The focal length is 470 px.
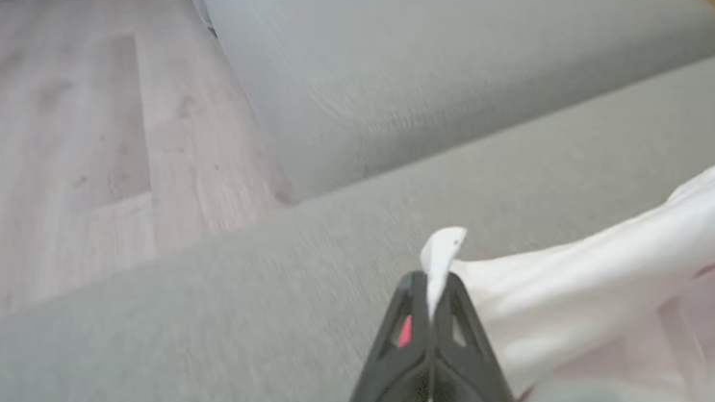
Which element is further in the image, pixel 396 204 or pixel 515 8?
pixel 515 8

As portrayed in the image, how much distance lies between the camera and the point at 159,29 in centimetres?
199.7

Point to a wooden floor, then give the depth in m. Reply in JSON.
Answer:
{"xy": [7, 125], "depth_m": 1.486}

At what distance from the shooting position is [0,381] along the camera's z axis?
247 mm

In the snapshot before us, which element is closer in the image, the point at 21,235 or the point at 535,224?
the point at 535,224

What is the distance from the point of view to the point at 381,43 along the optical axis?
54.6 cm

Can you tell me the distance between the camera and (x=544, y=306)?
14.0cm

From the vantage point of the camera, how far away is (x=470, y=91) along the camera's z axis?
0.473 meters

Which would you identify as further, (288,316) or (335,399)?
(288,316)

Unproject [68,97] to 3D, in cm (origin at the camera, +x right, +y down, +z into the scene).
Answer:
(-86.7, -30.8, 158.2)

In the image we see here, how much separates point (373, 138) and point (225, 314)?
263 mm

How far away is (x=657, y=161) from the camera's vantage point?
0.881ft

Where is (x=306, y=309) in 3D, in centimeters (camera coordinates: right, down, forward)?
(-2.5, 5.4, 23.5)

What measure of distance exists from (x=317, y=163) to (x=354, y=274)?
1.006 feet

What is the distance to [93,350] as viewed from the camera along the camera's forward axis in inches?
9.79

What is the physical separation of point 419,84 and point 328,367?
34.5 centimetres

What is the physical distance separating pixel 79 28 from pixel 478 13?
2.140 metres

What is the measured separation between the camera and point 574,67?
1.613 feet
